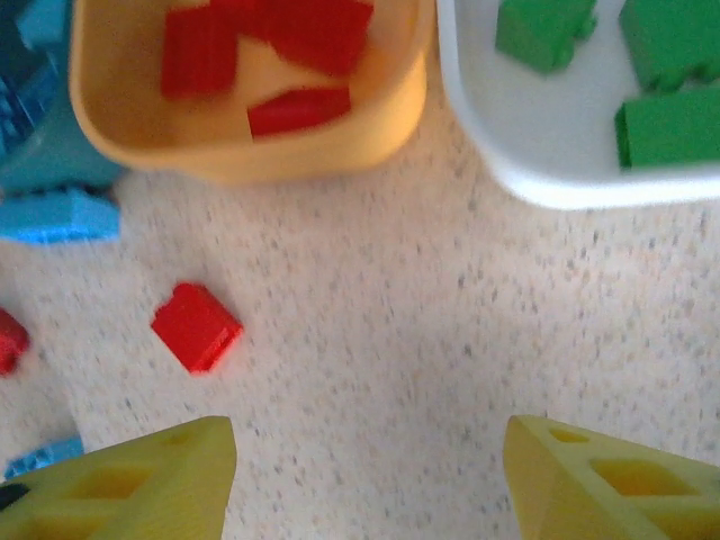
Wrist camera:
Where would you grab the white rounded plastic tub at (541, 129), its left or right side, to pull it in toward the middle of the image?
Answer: left
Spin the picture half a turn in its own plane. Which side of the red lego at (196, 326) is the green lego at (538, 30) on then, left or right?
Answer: left
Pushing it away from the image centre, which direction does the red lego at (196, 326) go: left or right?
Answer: left
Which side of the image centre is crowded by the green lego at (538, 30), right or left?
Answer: right
